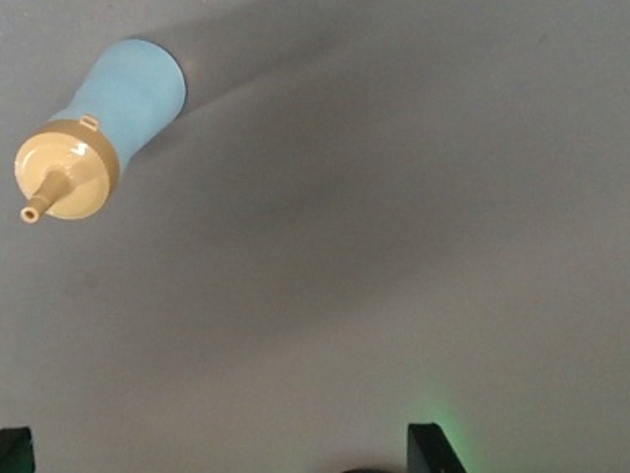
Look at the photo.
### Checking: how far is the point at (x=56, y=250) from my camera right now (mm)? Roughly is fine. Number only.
545

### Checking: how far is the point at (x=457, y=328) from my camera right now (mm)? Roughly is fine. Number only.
576

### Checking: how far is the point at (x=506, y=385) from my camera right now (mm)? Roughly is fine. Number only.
610

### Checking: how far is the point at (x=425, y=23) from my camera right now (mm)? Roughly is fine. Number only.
434

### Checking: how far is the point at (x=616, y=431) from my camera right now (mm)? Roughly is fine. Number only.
636

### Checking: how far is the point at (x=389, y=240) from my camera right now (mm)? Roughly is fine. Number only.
529

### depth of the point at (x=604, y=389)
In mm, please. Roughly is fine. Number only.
608

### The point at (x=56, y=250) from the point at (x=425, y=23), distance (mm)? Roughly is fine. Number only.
362

